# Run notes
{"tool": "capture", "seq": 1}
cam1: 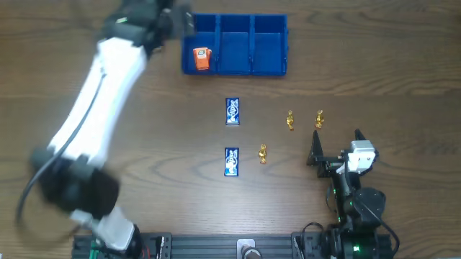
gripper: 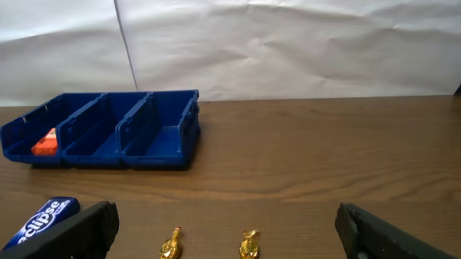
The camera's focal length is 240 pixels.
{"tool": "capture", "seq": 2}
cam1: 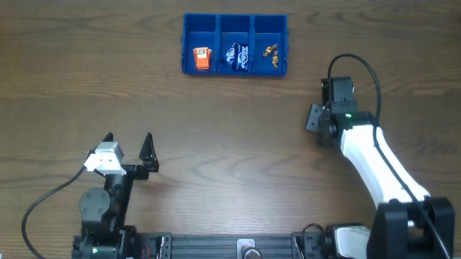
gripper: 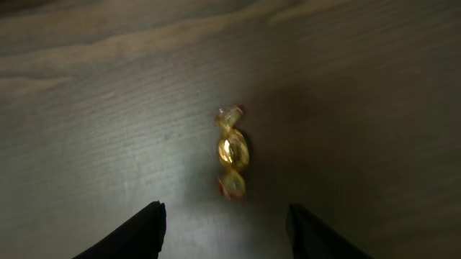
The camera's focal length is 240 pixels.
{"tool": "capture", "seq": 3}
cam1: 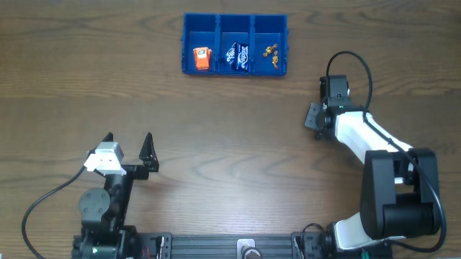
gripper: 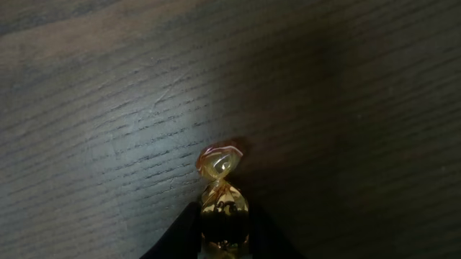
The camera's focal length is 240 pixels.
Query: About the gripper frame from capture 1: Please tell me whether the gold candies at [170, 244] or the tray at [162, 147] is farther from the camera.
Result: the tray
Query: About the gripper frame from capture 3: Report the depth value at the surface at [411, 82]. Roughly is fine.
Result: 4 inches
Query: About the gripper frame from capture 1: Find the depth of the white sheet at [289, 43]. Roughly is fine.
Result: 21 inches
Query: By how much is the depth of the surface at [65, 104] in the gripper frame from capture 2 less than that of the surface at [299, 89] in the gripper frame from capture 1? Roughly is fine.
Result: 17 inches
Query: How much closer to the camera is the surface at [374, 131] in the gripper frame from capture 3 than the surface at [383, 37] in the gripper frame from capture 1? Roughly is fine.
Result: 17 inches
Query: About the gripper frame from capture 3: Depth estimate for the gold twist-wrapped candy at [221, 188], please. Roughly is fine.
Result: 4 inches
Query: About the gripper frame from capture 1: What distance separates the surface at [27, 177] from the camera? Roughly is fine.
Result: 15 inches
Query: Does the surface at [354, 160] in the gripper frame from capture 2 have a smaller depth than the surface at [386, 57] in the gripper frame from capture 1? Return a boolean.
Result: true
